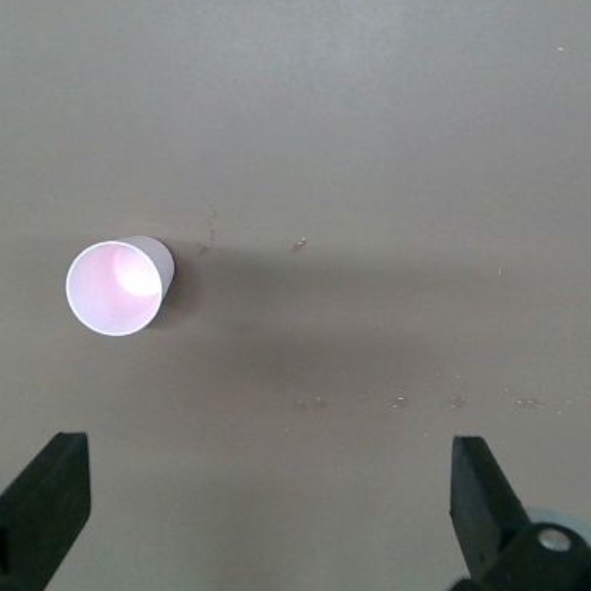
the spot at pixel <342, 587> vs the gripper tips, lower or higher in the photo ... Lower.
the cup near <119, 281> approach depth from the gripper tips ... 15.4 inches.
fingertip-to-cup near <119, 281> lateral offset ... 6.5 inches left.
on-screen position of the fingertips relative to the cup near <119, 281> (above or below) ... Below.
